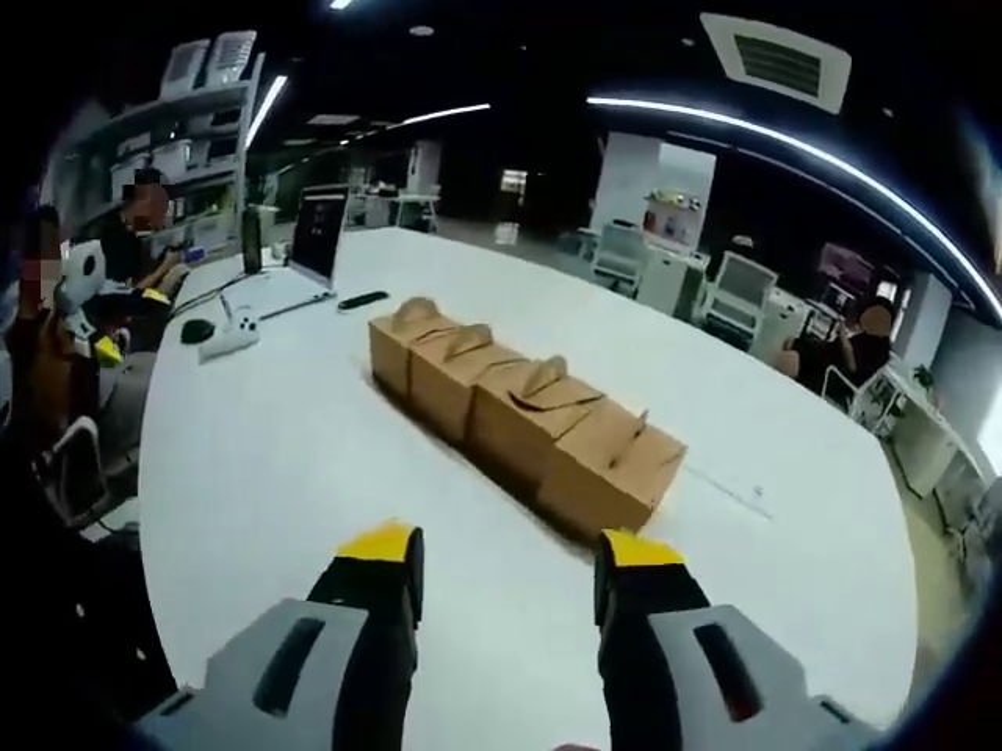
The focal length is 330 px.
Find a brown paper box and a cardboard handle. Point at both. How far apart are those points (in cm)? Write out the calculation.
Brown paper box: at (450, 360), depth ≈ 34.0 cm
Cardboard handle: at (472, 337), depth ≈ 35.3 cm
Difference in the image plane ≈ 3.4 cm
Depth difference = 35.3 - 34.0 = 1.3 cm
Distance = √(difference in the image plane² + depth difference²) = √(3.4² + 1.3²) = 3.6 cm
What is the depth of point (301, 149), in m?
3.813
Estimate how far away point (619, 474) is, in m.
0.232
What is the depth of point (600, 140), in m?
3.816
